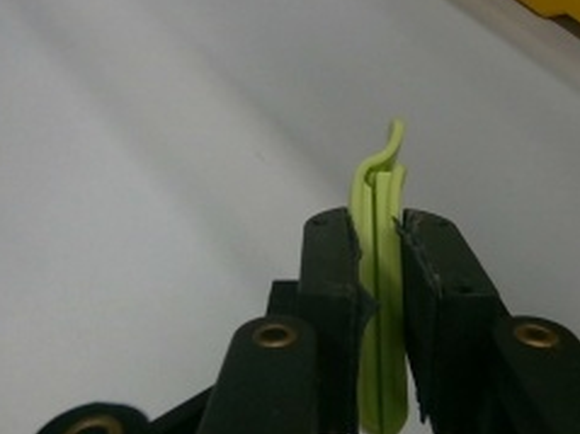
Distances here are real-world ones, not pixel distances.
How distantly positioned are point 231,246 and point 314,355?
0.117m

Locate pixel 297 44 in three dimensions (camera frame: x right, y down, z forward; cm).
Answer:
(0.4, -7.3, 22.5)

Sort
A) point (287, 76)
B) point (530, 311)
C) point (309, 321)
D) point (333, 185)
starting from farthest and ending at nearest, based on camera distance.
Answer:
1. point (287, 76)
2. point (333, 185)
3. point (530, 311)
4. point (309, 321)

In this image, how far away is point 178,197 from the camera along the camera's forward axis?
0.621 feet

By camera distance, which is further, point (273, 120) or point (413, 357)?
point (273, 120)

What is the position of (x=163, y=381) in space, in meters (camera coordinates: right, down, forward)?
(-0.037, 0.048, 0.157)

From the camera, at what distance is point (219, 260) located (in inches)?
6.94

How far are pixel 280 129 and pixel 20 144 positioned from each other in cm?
9.7

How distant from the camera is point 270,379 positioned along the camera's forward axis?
6.0 cm

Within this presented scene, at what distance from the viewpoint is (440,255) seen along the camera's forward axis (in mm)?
80

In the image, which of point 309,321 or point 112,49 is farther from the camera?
point 112,49

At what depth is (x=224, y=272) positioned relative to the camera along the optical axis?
174 mm

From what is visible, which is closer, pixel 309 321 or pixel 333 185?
pixel 309 321

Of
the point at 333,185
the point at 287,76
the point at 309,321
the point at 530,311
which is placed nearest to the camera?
the point at 309,321

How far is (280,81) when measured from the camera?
0.215 m

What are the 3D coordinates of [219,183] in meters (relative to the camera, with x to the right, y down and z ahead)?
(-0.025, -0.012, 0.191)

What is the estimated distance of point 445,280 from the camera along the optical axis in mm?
74

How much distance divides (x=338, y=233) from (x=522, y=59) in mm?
171

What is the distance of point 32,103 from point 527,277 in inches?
7.69

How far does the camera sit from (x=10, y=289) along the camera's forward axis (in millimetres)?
175

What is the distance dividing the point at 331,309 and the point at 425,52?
0.580ft

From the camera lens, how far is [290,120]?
0.204m

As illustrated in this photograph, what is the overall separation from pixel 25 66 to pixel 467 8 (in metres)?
0.190
